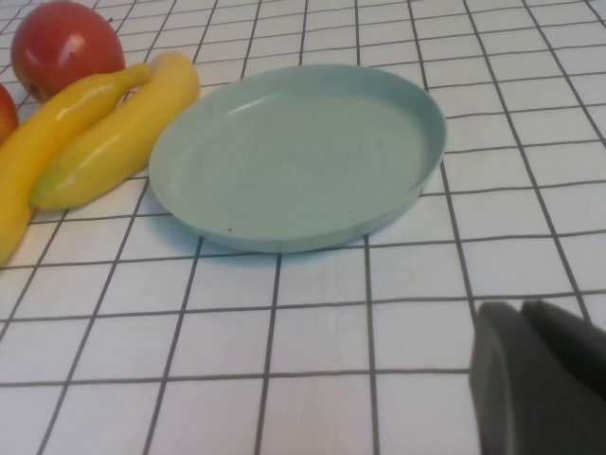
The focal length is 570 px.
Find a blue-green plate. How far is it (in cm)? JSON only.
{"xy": [294, 156], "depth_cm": 37.6}
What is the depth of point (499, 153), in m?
0.36
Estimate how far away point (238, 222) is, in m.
0.34
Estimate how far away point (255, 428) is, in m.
0.24
